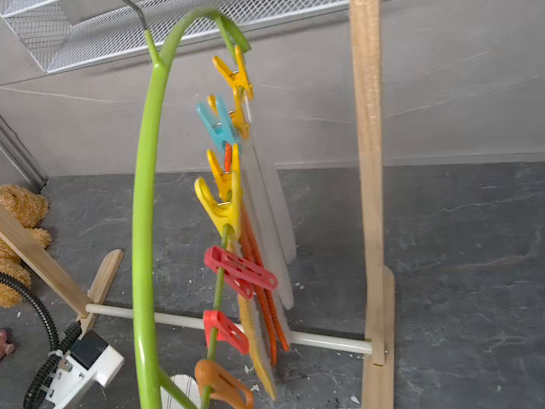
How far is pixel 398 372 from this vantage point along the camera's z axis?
0.463 metres

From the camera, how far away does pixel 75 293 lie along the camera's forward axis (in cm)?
54.5

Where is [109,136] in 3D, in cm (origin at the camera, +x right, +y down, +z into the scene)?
(-33.0, -12.9, 73.9)

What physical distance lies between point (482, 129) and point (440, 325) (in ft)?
0.890

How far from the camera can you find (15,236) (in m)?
0.443

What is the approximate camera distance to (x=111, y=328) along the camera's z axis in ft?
1.841

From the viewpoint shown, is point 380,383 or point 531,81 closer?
point 380,383

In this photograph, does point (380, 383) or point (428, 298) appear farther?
point (428, 298)

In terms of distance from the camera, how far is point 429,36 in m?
0.538

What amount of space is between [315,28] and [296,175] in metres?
0.219

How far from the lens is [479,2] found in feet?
1.652

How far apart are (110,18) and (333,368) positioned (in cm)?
52.9

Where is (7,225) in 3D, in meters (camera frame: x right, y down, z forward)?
(-0.333, 0.024, 0.431)

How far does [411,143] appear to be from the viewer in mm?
645

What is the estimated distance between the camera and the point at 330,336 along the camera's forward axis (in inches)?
18.80

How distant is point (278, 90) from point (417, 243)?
0.929 ft

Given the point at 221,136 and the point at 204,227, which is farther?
the point at 204,227

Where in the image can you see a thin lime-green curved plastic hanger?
(142, 239)
